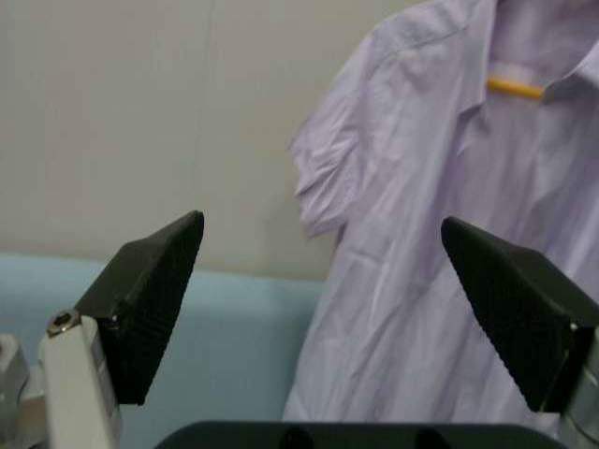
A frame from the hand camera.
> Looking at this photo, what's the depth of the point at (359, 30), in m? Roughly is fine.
0.71 metres
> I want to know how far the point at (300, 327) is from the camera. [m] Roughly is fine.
0.70 metres
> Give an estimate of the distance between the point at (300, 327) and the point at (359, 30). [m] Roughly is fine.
0.54 metres
